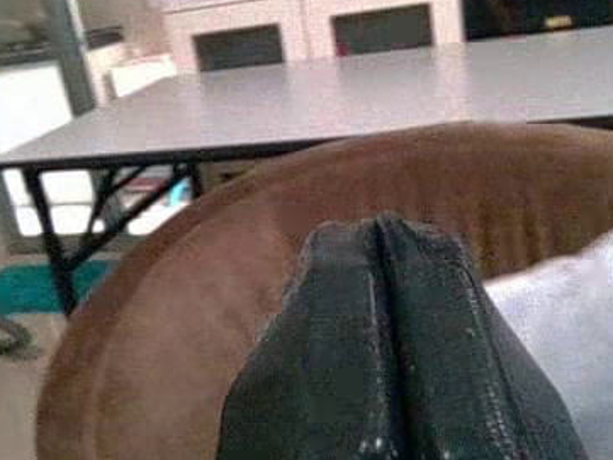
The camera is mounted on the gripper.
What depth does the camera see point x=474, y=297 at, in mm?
73 mm.
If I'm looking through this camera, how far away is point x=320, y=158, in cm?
82.6 cm.
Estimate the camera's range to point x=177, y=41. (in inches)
60.4 in.
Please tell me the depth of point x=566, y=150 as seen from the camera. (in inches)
29.6 in.
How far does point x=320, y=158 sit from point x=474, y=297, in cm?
75.9 cm.
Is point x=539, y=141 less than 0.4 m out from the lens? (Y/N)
N.
